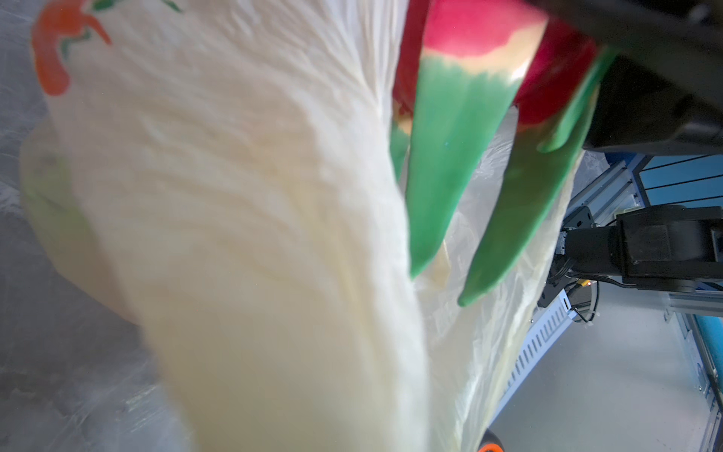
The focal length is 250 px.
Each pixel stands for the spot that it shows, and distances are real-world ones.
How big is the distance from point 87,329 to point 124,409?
56 millimetres

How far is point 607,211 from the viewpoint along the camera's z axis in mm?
473

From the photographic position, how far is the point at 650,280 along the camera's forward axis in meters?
0.283

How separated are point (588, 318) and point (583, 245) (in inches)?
5.22

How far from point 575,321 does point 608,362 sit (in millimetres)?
105

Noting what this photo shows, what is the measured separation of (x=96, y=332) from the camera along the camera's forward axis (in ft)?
0.555

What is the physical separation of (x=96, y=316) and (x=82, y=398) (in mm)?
47

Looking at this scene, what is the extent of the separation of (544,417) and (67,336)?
49.8 cm

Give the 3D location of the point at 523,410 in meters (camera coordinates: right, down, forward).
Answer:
(0.215, 0.223, 0.319)

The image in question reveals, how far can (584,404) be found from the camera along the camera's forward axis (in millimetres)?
371

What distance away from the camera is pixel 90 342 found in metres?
0.167

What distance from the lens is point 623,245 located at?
306mm

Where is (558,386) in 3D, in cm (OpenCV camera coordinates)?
(28.7, 21.6, 35.4)

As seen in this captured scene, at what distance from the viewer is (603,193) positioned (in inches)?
18.67

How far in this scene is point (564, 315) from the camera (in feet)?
1.241

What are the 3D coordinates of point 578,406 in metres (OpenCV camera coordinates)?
(0.325, 0.249, 0.365)

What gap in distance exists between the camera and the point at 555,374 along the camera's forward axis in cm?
35.4

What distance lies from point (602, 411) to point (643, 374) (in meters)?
0.149
